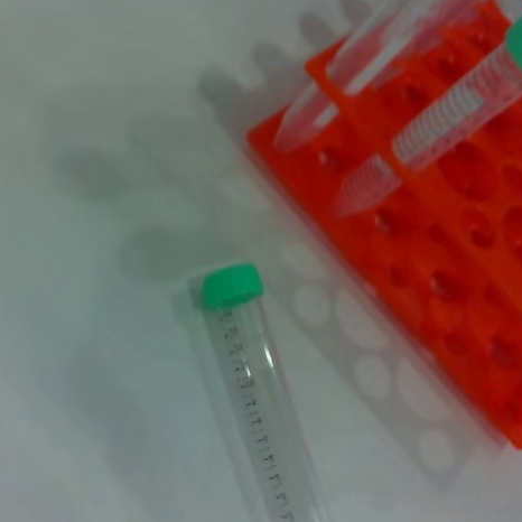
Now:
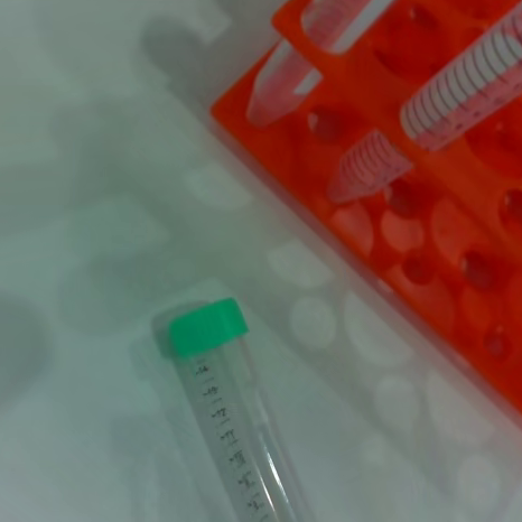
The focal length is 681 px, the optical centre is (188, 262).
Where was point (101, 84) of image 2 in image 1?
[166, 107]
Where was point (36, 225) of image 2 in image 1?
[110, 198]
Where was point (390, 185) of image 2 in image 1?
[379, 210]
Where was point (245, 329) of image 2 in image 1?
[262, 292]
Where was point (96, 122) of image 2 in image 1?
[161, 133]
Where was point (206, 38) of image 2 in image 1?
[246, 87]
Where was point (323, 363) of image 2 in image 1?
[318, 337]
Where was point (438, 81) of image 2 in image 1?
[421, 118]
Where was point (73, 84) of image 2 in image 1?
[146, 103]
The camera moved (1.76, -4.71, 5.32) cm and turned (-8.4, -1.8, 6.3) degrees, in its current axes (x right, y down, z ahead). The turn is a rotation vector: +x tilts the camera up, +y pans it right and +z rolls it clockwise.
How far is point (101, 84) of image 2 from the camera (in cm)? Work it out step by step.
Match in image 1: (166, 107)
Lens distortion: small
Without the rotation = (166, 107) rotated by (8.4, 1.8, -6.3) degrees = (164, 0)
Shift in y = 0 − 84 = -84 px
Pixels from centre = 0 − 262 = -262 px
Depth = (focal length × move down − pixels from centre × move ahead) ÷ shift = (681 × (-4.71) − (-262) × 5.32) ÷ (-84) = (-3207.51 − (-1393.84)) ÷ (-84) = -1813.67 ÷ (-84) = 21.6 cm
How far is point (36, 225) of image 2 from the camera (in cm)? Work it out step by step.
Match in image 1: (110, 198)
Lens distortion: small
Without the rotation = (110, 198) rotated by (8.4, 1.8, -6.3) degrees = (118, 104)
Shift in y = 104 − 225 = -121 px
Pixels from centre = 104 − 262 = -158 px
Depth = (focal length × move down − pixels from centre × move ahead) ÷ shift = (681 × (-4.71) − (-158) × 5.32) ÷ (-121) = (-3207.51 − (-840.56)) ÷ (-121) = -2366.95 ÷ (-121) = 19.6 cm
